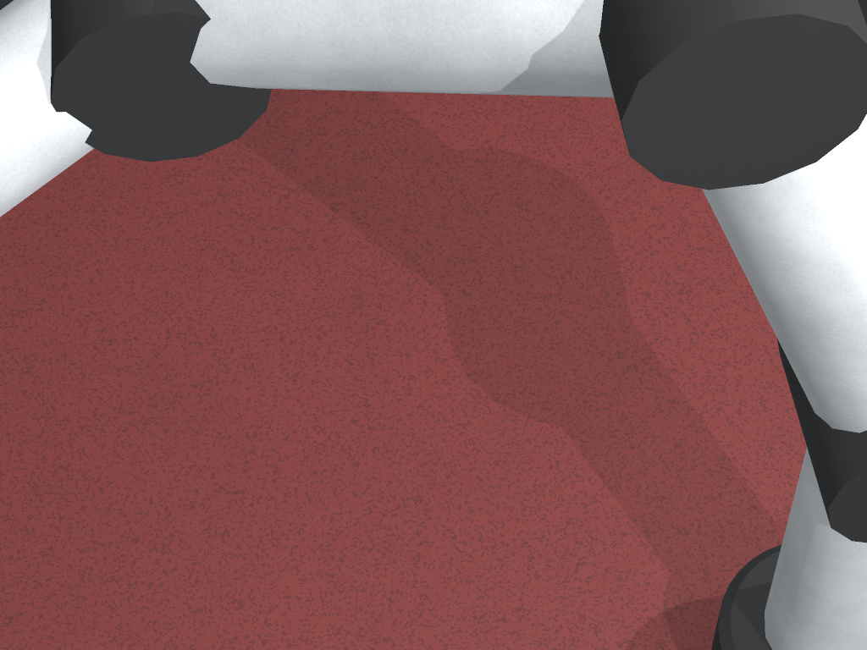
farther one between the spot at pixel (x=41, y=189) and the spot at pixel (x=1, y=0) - the spot at pixel (x=1, y=0)
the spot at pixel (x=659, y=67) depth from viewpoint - 46.2 cm
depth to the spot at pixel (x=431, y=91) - 53.9 cm
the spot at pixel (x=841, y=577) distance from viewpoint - 70.4 cm
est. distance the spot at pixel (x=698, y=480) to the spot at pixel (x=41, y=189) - 31.1 cm
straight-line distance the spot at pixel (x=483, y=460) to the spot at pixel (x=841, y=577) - 19.4 cm
